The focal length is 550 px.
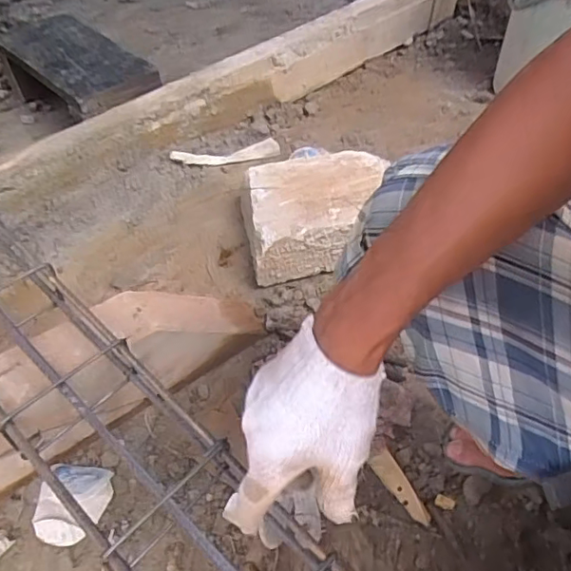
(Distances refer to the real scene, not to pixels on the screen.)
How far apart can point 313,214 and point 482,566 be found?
0.542 m

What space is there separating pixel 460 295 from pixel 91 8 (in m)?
1.641

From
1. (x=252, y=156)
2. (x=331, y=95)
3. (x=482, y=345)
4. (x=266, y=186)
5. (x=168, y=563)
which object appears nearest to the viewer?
(x=482, y=345)

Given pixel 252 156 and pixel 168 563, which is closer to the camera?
pixel 168 563

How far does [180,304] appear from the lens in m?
0.740

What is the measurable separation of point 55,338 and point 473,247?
1.602 ft

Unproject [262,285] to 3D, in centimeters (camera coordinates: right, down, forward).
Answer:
(-3.5, 0.5, 89.2)

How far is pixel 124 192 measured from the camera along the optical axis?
3.237 ft

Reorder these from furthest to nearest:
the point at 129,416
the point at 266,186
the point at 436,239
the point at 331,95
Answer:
the point at 331,95
the point at 266,186
the point at 129,416
the point at 436,239

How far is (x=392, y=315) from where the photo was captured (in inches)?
13.16

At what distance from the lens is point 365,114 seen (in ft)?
4.156

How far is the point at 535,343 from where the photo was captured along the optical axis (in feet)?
1.287

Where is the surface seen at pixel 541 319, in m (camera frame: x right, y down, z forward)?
(0.187, 0.027, 0.393)

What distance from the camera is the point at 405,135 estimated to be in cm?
120.9

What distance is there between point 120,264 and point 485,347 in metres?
0.669

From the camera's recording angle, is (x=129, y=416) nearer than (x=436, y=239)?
No

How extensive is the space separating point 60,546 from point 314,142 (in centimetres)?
86.3

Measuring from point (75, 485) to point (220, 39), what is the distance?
4.441 ft

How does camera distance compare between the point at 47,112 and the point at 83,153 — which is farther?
the point at 47,112

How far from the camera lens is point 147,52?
1.551m

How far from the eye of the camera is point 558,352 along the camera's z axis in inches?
15.20

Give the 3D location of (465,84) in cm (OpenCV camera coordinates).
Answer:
(43.1, -47.0, 135.2)

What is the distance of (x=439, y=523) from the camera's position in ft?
2.098
